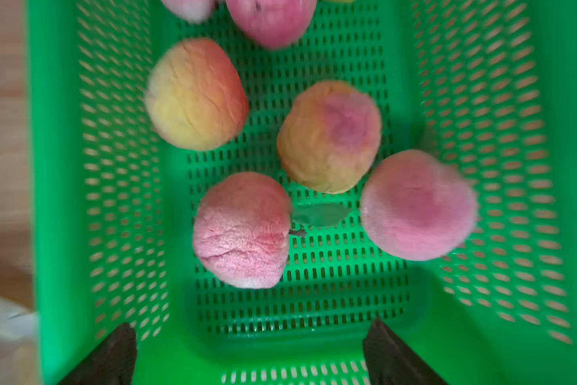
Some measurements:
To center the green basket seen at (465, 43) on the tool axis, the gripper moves 5.4 inches right and 3.4 inches up.
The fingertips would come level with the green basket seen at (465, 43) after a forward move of 5.2 inches.
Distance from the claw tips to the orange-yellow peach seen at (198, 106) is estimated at 4.7 inches.
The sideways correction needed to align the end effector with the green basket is 5.4 inches right.
